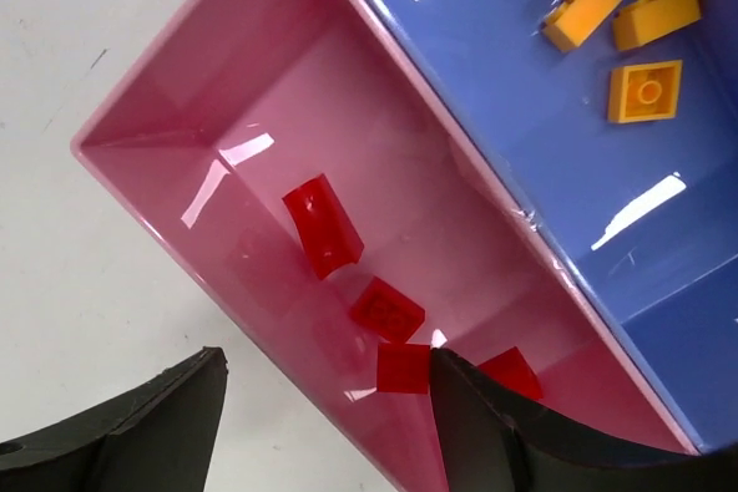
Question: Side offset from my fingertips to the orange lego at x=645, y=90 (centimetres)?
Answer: right 10.0

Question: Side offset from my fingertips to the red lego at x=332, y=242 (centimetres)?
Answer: right 0.2

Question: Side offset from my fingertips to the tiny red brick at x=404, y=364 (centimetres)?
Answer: right 2.5

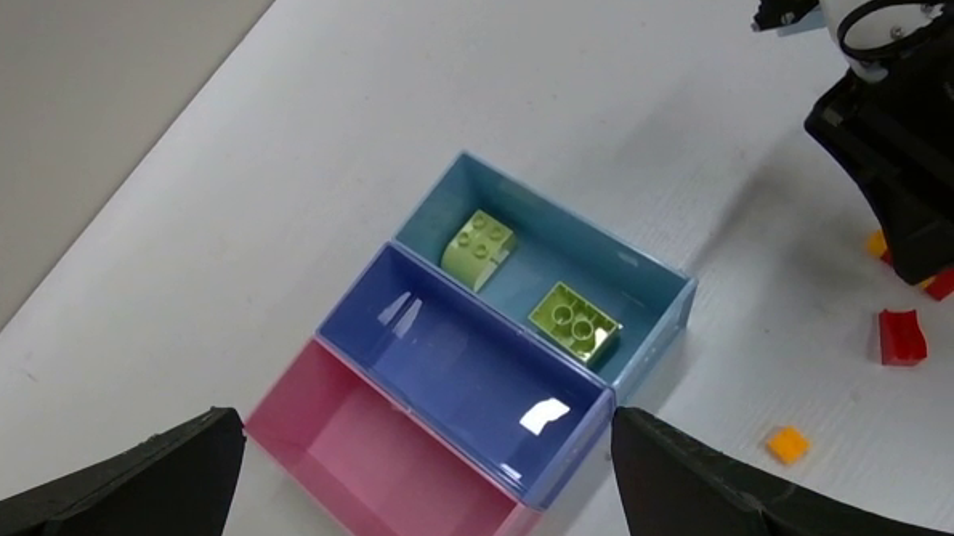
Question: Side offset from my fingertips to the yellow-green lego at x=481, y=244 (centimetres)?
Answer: right 3.1

